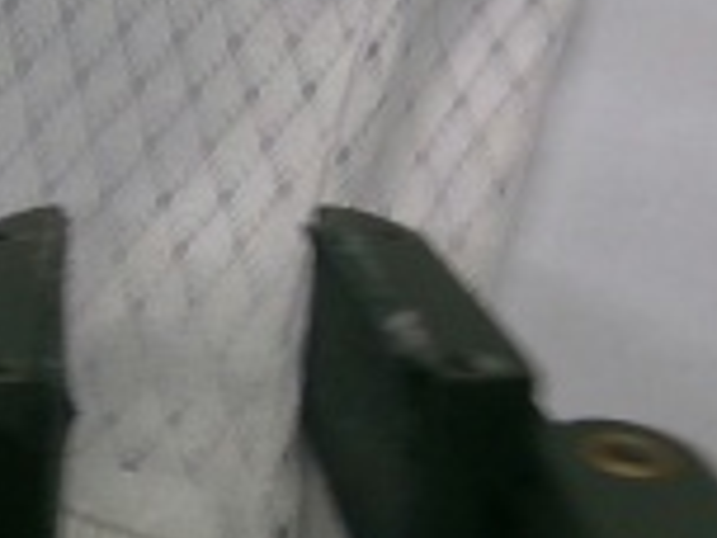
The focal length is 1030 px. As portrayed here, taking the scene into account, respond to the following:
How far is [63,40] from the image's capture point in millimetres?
138

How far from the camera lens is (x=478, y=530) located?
0.078 m

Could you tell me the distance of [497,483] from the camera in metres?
0.078

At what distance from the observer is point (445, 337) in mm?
82

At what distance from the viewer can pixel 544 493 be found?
2.89 inches

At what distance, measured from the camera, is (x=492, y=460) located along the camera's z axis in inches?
3.05

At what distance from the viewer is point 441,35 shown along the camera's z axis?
0.493 feet

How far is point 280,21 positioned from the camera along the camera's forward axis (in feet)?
0.469

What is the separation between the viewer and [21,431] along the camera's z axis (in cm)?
7.4
